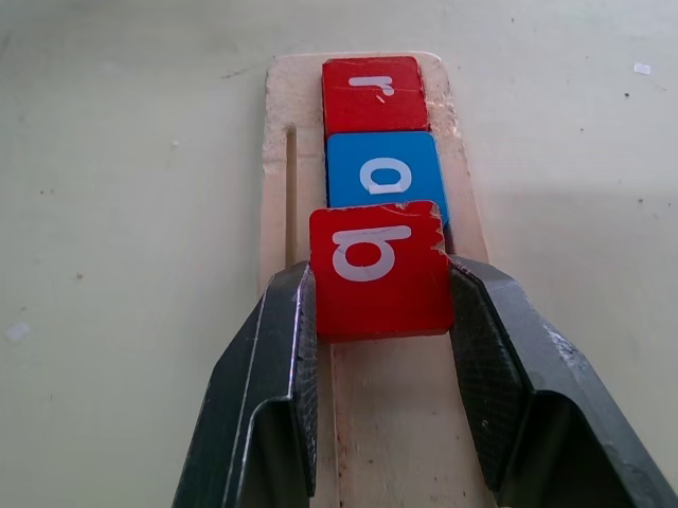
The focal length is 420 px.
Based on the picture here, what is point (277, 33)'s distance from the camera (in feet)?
0.51

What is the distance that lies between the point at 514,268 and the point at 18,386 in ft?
0.43

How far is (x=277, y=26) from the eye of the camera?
0.16 m

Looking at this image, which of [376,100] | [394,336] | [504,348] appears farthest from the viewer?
[376,100]

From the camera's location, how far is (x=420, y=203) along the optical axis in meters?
0.10

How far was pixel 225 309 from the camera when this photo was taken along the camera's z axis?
10.9 cm

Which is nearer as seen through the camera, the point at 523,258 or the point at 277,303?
the point at 277,303

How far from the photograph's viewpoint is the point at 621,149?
13.1 centimetres

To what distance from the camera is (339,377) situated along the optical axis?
0.10 meters

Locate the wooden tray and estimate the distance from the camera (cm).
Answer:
[278,159], 12.5 cm

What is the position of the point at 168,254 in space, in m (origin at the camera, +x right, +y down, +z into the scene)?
(-0.046, 0.000, 0.116)

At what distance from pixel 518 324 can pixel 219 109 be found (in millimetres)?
116

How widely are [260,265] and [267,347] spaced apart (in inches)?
1.86

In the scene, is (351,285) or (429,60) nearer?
(351,285)

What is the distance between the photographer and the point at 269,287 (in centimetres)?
8.3

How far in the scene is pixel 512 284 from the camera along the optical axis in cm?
7.6

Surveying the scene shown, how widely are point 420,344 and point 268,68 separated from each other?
10.6 cm

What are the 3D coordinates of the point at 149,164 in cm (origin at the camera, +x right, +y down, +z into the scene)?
(-5.7, -2.8, 13.0)
